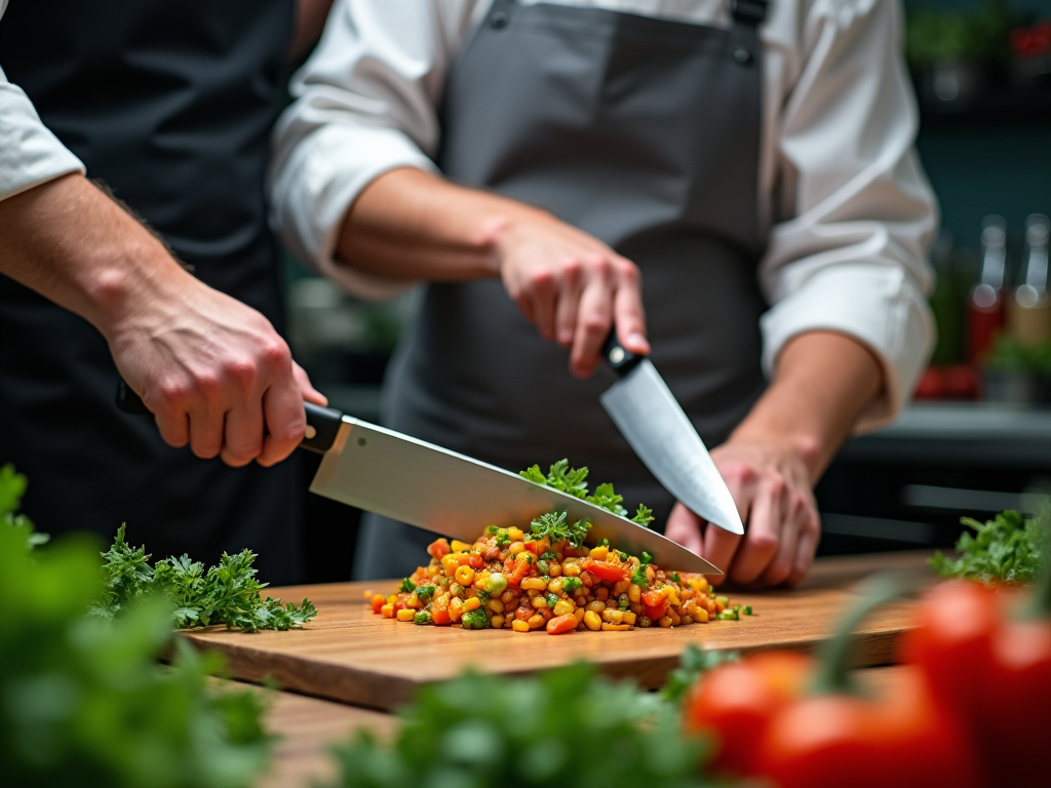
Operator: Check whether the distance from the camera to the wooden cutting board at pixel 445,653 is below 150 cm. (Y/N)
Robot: Y
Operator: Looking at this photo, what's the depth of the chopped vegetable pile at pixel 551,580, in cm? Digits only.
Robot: 110.6
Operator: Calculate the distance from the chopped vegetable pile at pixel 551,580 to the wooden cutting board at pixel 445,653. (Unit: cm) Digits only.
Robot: 12.3
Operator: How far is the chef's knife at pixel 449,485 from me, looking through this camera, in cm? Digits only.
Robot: 120.7
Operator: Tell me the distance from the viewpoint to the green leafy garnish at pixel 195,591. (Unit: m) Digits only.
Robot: 1.070
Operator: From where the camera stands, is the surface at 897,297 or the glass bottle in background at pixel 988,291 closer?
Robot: surface at 897,297
